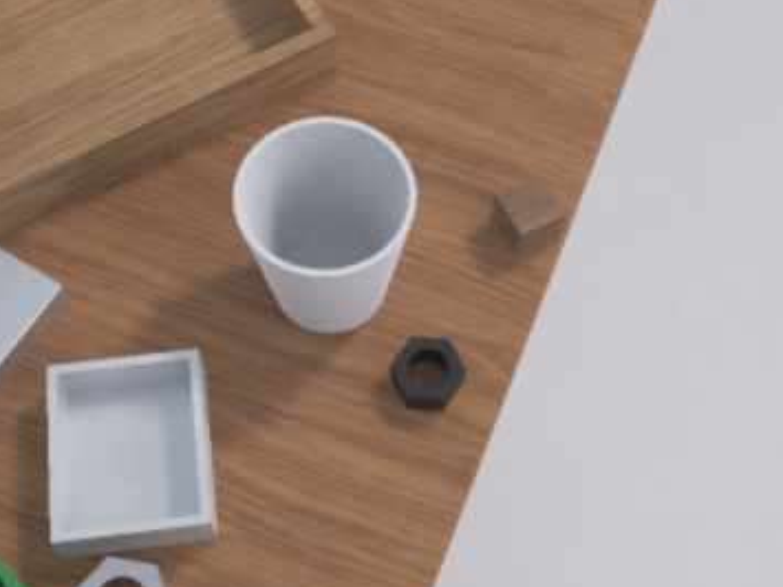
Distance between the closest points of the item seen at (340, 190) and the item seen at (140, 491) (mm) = 46
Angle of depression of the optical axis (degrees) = 64
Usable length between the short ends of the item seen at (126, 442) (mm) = 77
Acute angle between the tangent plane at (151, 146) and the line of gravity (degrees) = 0
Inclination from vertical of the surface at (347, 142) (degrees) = 8
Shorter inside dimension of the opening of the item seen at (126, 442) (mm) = 63
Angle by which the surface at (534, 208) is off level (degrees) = 0
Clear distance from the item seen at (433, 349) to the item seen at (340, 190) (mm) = 24
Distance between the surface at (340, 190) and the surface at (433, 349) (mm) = 91
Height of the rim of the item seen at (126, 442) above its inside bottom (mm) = 24
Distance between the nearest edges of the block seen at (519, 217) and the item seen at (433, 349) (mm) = 64
